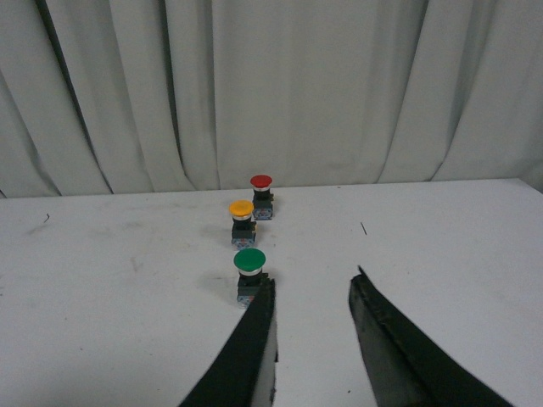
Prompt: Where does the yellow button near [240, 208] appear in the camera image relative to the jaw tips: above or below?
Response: Above

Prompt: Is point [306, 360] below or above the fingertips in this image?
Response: Below

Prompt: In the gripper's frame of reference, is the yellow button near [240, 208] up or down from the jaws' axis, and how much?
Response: Down 18.7 cm

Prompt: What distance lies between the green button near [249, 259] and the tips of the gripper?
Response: 30.4 cm

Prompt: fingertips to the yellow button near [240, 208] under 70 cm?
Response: Yes

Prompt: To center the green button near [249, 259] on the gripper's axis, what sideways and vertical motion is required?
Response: Left 3.5 cm, then down 18.3 cm

